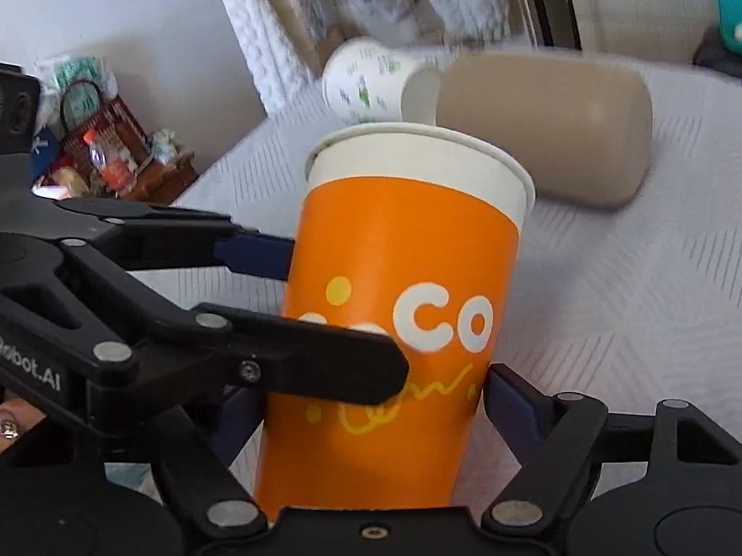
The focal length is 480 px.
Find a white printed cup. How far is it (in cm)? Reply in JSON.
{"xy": [372, 82], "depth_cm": 33.3}
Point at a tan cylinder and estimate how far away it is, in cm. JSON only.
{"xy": [573, 120], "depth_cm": 20.6}
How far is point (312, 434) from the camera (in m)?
0.110
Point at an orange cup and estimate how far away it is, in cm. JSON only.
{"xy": [412, 219], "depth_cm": 11.8}
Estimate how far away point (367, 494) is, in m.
0.106
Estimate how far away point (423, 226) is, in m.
0.118
